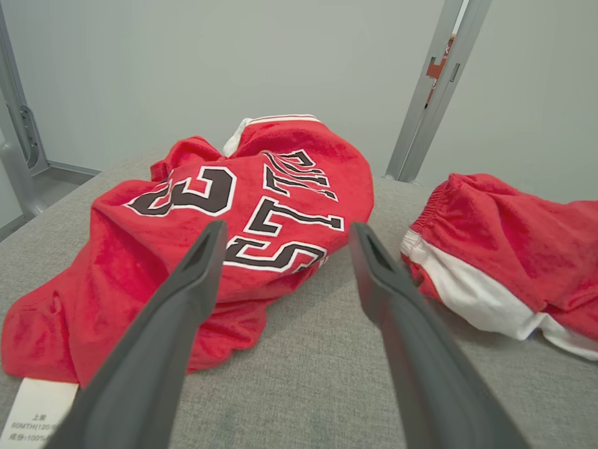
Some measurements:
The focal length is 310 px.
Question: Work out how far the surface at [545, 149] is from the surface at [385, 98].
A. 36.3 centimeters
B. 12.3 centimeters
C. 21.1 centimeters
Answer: A.

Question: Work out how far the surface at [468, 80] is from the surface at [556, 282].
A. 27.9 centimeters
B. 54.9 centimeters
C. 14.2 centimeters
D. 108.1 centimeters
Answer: B.

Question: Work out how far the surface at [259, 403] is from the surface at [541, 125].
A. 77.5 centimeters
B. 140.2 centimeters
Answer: A.

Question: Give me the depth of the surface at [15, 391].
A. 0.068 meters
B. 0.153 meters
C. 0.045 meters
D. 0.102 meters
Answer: B.

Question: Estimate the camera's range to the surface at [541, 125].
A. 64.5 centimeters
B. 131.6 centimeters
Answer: A.

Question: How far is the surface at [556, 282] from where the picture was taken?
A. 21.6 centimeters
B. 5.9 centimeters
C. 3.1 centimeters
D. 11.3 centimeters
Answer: A.

